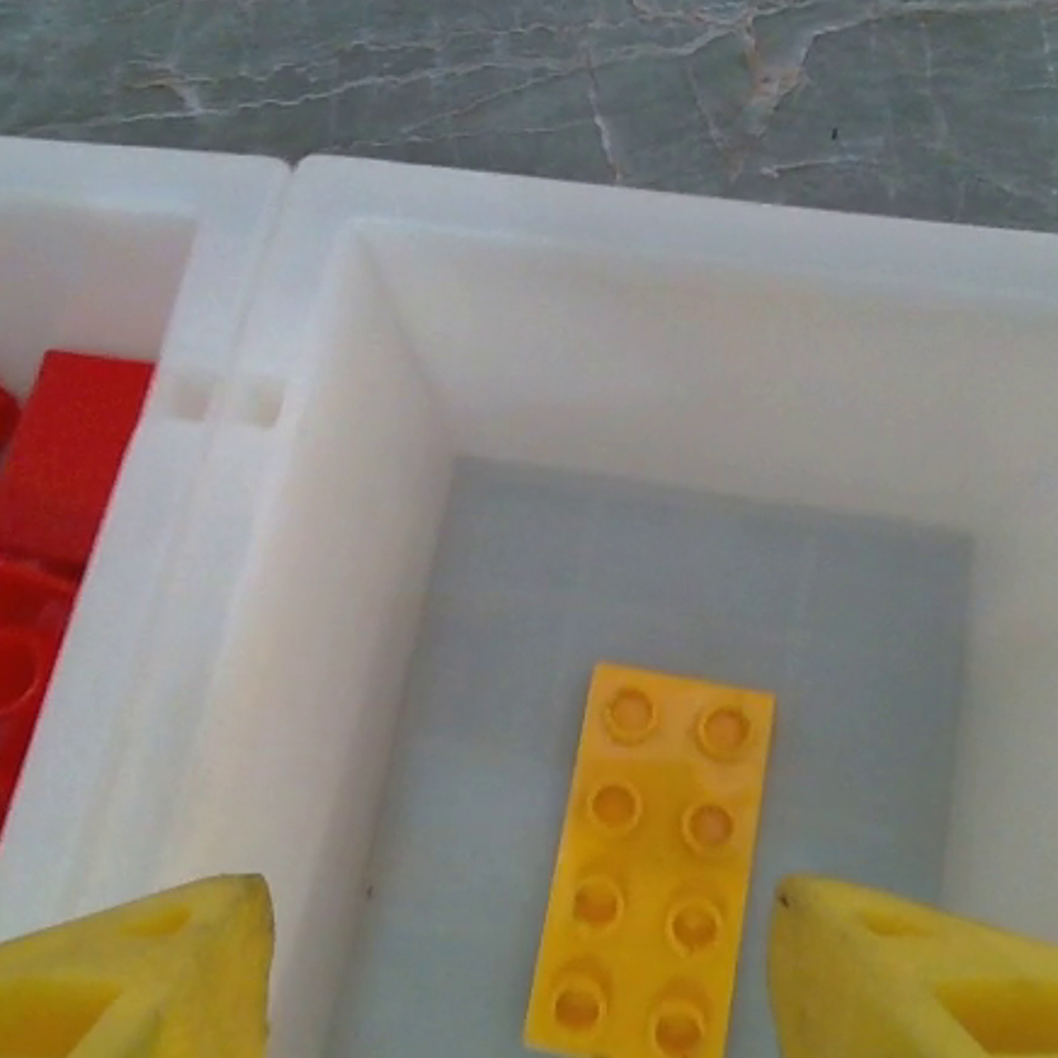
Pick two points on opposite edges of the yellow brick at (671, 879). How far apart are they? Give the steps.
Actual span ~ 3.1 cm
Edges: (558, 858), (747, 893)
Apparent span = sqrt((747 - 558)**2 + (893 - 858)**2) = 192 px
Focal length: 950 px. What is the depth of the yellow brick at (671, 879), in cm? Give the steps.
Depth = focal length * actual span / apparent span = 950 * 3.1 / 192 = 15.3 cm
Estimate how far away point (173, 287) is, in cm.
13.9
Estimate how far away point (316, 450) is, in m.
0.122
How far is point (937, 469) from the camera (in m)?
0.145
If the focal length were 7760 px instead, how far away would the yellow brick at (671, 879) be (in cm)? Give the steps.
Depth = focal length * actual span / apparent span = 7760 * 3.1 / 192 = 125.3 cm
